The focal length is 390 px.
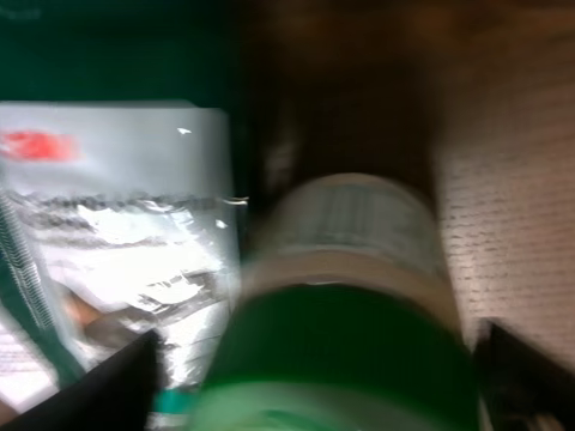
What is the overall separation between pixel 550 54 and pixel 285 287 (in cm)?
9.4

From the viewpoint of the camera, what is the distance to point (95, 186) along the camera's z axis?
0.098m

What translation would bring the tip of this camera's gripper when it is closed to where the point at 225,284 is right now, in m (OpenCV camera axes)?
(-0.023, -0.015, 0.017)

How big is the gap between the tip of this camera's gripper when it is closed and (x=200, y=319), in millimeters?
40

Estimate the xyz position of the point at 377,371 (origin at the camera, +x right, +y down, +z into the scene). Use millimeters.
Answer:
(16, 27, 65)

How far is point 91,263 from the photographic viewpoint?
4.37 inches

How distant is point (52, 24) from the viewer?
0.084 m

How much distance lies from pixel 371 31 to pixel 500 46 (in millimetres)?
35

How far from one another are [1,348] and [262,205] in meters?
0.109

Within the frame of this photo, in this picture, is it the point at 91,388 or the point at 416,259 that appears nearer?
the point at 91,388

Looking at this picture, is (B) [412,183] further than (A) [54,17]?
Yes

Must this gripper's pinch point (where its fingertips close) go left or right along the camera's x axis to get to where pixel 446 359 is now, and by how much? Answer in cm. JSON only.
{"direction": "right", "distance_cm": 2.5}

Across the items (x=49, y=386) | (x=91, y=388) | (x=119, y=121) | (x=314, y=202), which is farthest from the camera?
(x=49, y=386)

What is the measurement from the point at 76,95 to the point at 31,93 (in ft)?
0.034

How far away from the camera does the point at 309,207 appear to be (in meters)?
0.111

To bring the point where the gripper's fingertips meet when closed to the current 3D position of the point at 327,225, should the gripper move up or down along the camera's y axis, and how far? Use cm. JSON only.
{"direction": "up", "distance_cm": 3.2}

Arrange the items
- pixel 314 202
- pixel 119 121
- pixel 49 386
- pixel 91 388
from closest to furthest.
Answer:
pixel 91 388 → pixel 119 121 → pixel 314 202 → pixel 49 386

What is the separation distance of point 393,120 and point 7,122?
0.101 meters

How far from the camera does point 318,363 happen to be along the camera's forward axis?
6.7 cm

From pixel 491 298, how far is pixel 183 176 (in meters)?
0.119

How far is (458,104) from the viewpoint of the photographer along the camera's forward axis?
0.365 ft

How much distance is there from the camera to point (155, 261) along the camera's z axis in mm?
108

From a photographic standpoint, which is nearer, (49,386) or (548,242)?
(548,242)

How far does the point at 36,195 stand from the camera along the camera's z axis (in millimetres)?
102

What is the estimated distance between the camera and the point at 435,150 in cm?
11.9

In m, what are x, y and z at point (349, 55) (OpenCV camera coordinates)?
(0.018, -0.046, 0.112)

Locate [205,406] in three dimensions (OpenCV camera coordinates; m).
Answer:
(-0.015, 0.035, 0.071)
